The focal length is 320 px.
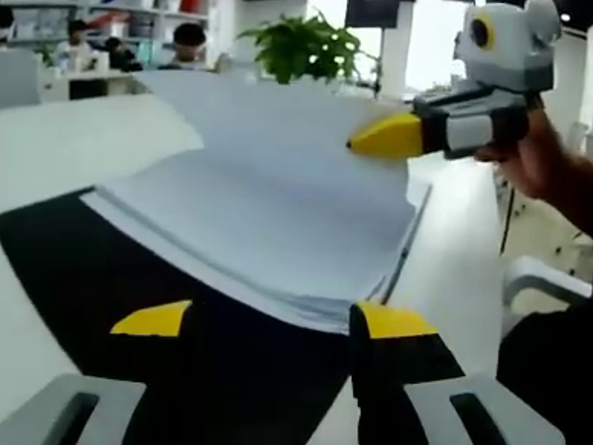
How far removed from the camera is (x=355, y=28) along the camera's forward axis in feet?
6.822

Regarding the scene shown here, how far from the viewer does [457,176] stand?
0.558m

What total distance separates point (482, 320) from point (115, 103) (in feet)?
3.516

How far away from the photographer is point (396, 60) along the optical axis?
4629mm

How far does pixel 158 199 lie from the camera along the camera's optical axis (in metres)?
0.313

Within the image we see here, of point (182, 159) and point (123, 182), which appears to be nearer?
point (123, 182)

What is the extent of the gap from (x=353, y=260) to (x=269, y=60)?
0.726 meters

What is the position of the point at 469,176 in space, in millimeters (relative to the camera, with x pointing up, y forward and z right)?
(77, 564, 340)

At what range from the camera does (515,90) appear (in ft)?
0.585

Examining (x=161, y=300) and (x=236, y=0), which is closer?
(x=161, y=300)

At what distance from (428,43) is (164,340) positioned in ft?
18.213

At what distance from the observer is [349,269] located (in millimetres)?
254

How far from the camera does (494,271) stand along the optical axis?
10.61 inches

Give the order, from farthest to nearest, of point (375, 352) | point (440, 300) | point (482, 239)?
1. point (482, 239)
2. point (440, 300)
3. point (375, 352)

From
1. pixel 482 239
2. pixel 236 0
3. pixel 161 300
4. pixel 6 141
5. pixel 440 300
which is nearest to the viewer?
pixel 161 300

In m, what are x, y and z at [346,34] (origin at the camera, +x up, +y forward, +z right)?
(0.486, 0.742, 0.141)

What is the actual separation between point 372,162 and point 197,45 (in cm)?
188.3

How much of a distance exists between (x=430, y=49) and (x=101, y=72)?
4.674m

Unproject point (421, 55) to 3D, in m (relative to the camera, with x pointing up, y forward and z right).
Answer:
(2.568, 4.422, 2.067)

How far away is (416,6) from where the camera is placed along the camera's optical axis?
167.79 inches

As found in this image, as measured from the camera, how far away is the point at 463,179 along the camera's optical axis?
21.32 inches

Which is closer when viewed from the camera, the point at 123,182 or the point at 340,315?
the point at 340,315

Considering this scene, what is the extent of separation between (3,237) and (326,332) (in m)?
0.269
